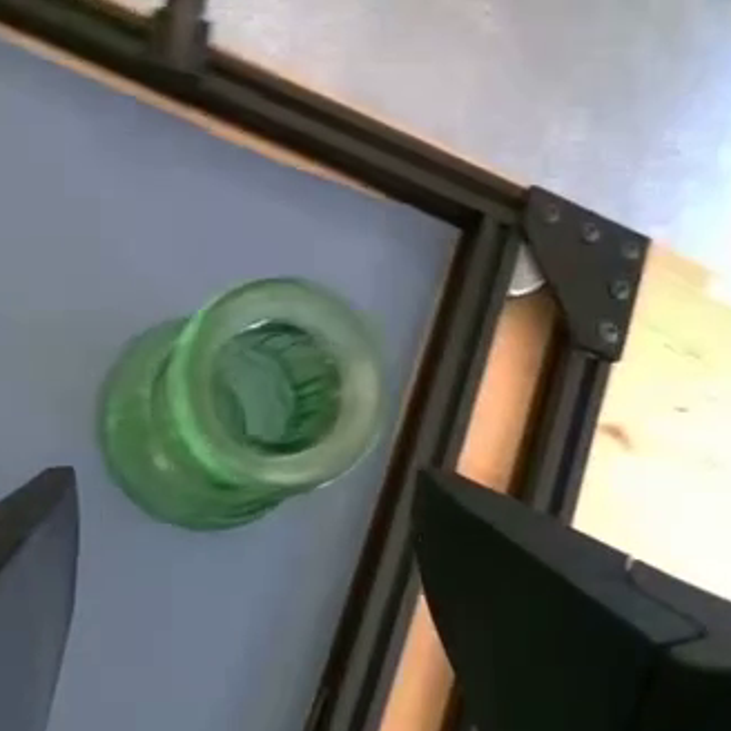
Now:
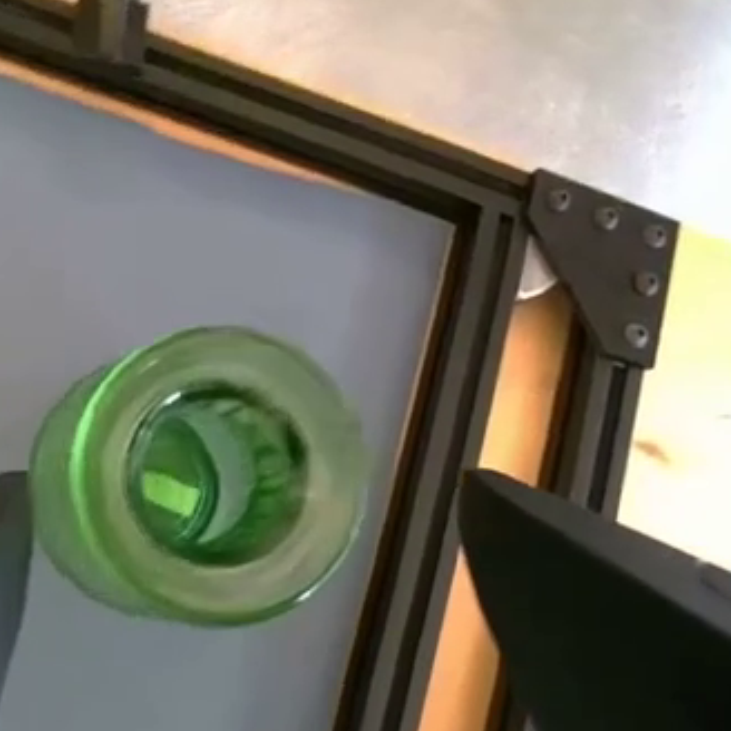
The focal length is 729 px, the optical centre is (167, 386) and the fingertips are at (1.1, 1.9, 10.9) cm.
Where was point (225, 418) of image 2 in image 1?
[285, 349]
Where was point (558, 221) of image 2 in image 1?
[548, 232]
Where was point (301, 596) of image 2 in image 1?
[329, 481]
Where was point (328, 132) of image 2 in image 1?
[356, 143]
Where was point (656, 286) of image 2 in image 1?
[626, 292]
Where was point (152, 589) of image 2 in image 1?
[224, 466]
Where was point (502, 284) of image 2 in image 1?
[496, 281]
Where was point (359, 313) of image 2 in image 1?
[373, 297]
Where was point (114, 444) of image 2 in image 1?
[206, 358]
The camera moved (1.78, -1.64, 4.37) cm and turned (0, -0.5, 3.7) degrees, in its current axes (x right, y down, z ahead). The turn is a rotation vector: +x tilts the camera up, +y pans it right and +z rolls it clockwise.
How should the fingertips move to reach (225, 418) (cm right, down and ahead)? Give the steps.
In image 1: (285, 349)
Lens distortion: small
With the camera's turn undone = (285, 349) rotated by (0, 0.5, -3.7) degrees = (289, 341)
Shift in y = 341 − 418 = -77 px
Pixels from centre = 341 − 386 = -45 px
Depth = (focal length × move down − pixels from centre × move ahead) / shift = (729 × (-1.64) − (-45) × 4.37) / (-77) = (-1195.56 − (-196.65)) / (-77) = -998.91 / (-77) = 13.0 cm
Right of the camera = (x − centre x) × depth / focal length = (225 − 167) × 13.0 / 729 = 1.0 cm
Down from the camera = (y − centre y) × depth / focal length = (418 − 386) × 13.0 / 729 = 0.6 cm
From the fingertips = (right, down, depth) − fingertips = (1.0, 0.6, 13.0) − (1.1, 1.9, 10.9) = (-0.1, -1.3, 2.1) cm
If I closed now, would that point be between the fingertips? no
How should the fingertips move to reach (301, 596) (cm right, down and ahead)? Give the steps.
In image 1: (329, 481)
Lens distortion: small
With the camera's turn undone = (329, 481) rotated by (0, 0.5, -3.7) degrees = (341, 470)
Shift in y = 470 − 596 = -126 px
Pixels from centre = 470 − 386 = 84 px
Depth = (focal length × move down − pixels from centre × move ahead) / shift = (729 × (-1.64) − 84 × 4.37) / (-126) = (-1195.56 − 367.08) / (-126) = -1562.64 / (-126) = 12.4 cm
Right of the camera = (x − centre x) × depth / focal length = (301 − 167) × 12.4 / 729 = 2.3 cm
Down from the camera = (y − centre y) × depth / focal length = (596 − 386) × 12.4 / 729 = 3.6 cm
From the fingertips = (right, down, depth) − fingertips = (2.3, 3.6, 12.4) − (1.1, 1.9, 10.9) = (1.2, 1.7, 1.5) cm
If I closed now, would that point be between the fingertips? no
